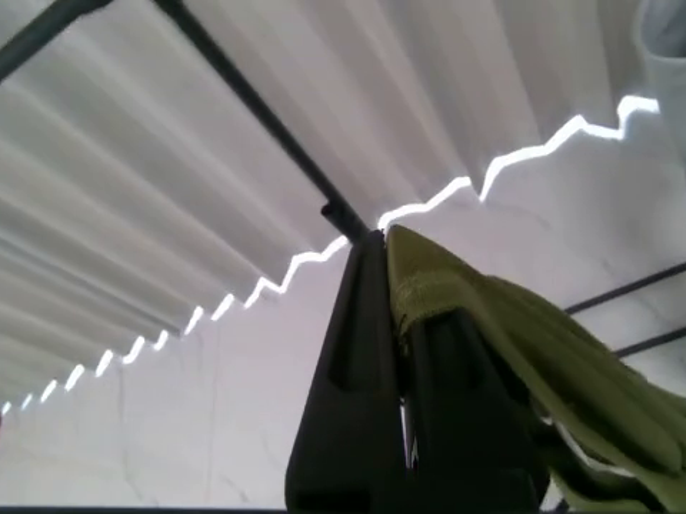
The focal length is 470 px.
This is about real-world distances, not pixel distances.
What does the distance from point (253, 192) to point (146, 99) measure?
1.330 ft

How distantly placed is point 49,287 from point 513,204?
4.994 feet

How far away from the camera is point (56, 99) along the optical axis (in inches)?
42.01

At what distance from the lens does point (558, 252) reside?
1239mm

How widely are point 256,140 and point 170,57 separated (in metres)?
0.301

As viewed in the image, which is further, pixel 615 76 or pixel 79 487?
pixel 79 487

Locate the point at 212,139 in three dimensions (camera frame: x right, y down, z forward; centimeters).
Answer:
(-35.0, -31.9, 125.4)

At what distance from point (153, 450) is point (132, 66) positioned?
1.267 m

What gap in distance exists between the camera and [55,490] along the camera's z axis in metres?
1.762

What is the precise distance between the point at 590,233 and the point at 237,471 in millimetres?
1222

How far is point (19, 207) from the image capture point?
128.0 centimetres

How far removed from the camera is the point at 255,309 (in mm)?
1713

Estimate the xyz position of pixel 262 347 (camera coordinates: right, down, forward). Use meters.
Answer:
(-0.276, 0.313, 1.607)

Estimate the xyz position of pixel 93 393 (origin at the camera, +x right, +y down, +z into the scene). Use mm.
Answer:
(-1044, 573, 1944)

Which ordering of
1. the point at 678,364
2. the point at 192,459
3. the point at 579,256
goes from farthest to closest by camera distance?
the point at 192,459
the point at 579,256
the point at 678,364

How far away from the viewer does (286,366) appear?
1.518 metres

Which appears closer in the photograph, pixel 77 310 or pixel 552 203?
pixel 552 203

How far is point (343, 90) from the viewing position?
1.209m

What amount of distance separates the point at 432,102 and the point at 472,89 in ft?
0.380

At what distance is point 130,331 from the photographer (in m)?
1.820

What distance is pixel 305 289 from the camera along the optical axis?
164.1 cm

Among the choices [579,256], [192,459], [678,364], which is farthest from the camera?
[192,459]

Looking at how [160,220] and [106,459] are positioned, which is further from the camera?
[106,459]
